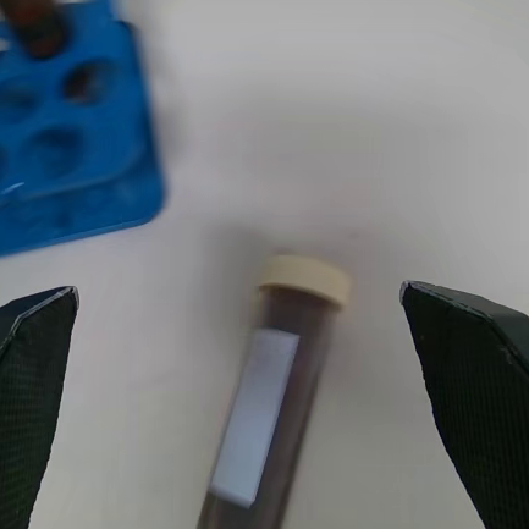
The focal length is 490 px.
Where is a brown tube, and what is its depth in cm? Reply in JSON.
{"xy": [264, 411], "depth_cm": 16.0}
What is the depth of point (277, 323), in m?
0.168
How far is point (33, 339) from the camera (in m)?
0.077
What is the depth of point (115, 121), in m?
0.196
